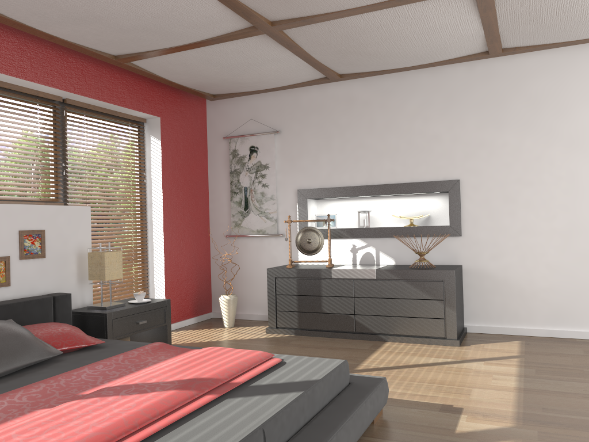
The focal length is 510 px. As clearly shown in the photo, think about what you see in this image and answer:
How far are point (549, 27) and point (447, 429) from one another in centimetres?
282

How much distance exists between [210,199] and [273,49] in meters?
2.23

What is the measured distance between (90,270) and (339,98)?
2.83 metres

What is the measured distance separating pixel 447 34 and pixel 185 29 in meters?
1.85

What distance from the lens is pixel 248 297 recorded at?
18.1ft

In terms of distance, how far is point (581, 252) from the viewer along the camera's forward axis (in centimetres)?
420

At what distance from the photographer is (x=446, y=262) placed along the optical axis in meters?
4.65

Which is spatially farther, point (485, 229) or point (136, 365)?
point (485, 229)

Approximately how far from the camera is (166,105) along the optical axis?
16.7ft

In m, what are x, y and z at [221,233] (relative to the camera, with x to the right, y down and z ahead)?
(-0.81, 0.14, 5.66)

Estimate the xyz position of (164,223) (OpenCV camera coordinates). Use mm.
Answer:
(-1276, 25, 5016)

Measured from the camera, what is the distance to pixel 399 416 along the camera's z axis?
8.63 feet

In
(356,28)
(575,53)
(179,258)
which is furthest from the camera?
(179,258)

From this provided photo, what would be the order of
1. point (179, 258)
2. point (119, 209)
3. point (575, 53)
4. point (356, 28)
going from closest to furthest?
1. point (356, 28)
2. point (575, 53)
3. point (119, 209)
4. point (179, 258)

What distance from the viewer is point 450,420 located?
2.56 m

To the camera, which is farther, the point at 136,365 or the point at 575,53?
the point at 575,53

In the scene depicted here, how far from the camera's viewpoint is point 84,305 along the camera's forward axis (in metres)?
3.96

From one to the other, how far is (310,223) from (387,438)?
3098 millimetres

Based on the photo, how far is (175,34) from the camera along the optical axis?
11.6ft

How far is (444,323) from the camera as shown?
4.11 meters

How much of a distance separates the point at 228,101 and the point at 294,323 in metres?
2.55

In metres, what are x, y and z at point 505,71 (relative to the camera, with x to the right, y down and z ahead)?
(1.83, -1.30, 4.44)

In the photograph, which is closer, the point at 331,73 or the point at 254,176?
the point at 331,73
